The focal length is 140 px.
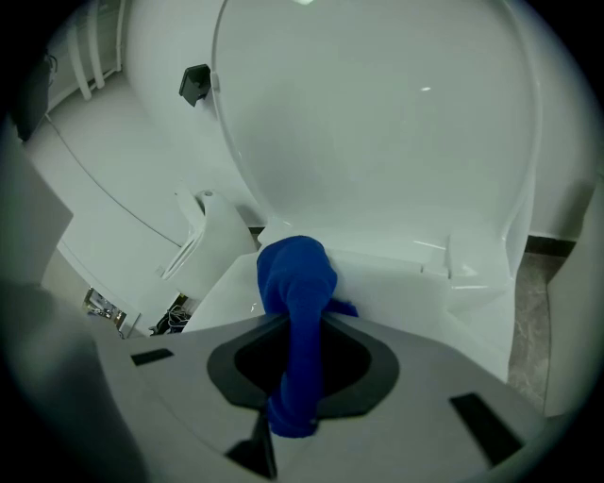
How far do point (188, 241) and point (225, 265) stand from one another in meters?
0.422

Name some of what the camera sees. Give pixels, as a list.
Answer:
- seat [415,284]
- cloth [297,284]

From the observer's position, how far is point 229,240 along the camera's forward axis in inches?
31.66

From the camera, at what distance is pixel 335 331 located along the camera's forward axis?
0.253 ft

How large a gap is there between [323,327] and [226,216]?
88.9 centimetres

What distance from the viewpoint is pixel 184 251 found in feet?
2.591

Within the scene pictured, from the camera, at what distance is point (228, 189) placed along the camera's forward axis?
38.35 inches

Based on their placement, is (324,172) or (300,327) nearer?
(300,327)

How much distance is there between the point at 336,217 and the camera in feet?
0.599

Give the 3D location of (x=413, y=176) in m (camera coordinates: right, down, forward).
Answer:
(0.097, -0.059, 0.103)

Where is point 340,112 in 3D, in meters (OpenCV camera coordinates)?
(0.032, -0.121, 0.103)

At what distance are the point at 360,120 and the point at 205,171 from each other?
126.1cm

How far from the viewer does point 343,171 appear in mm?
141

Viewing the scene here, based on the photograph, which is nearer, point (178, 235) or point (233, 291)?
point (233, 291)

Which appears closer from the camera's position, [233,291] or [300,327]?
[300,327]

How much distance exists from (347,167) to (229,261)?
0.866 m

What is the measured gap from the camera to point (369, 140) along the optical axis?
0.349 ft

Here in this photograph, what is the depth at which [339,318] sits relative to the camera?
0.087 meters
